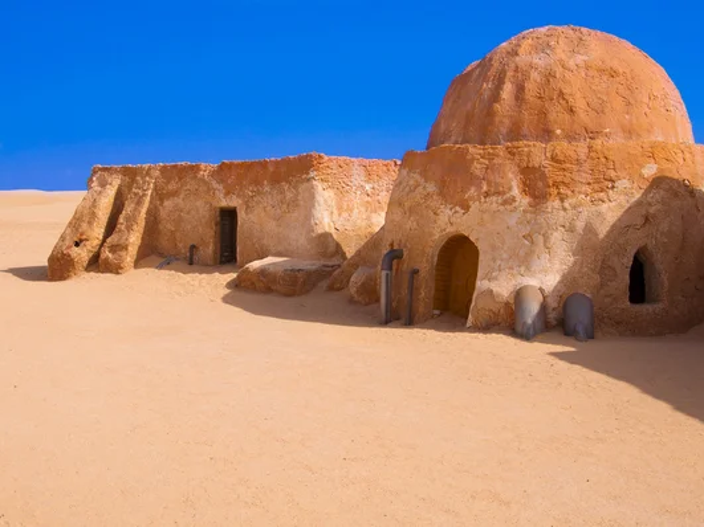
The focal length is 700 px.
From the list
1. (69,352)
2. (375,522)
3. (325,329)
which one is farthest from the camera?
(325,329)

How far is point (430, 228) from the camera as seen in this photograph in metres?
10.0

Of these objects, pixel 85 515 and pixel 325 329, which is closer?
pixel 85 515

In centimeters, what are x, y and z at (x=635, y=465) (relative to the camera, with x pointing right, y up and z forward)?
(199, -142, 490)

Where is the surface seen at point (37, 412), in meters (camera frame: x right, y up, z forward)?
(-2.70, -1.28, 6.01)

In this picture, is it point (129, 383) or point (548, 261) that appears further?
point (548, 261)

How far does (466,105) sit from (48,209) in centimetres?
3462

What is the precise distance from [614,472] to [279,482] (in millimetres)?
2287

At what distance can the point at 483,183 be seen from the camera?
31.1ft

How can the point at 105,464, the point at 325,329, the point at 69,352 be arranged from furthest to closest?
1. the point at 325,329
2. the point at 69,352
3. the point at 105,464

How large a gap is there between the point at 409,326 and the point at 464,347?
5.57 feet

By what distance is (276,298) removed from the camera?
12764 millimetres

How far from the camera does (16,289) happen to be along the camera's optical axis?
14635mm

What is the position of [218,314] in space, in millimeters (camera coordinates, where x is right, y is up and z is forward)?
(-2224, -848, 11612)

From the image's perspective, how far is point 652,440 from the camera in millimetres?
5388

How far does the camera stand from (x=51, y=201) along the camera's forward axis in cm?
4575

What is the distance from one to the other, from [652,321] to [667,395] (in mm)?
2670

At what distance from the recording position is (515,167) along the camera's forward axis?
30.5 ft

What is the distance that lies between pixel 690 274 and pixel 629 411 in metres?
4.04

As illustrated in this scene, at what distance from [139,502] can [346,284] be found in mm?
8753

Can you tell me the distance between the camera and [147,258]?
16523 millimetres

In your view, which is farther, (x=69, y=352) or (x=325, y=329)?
(x=325, y=329)

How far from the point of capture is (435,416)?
601 cm
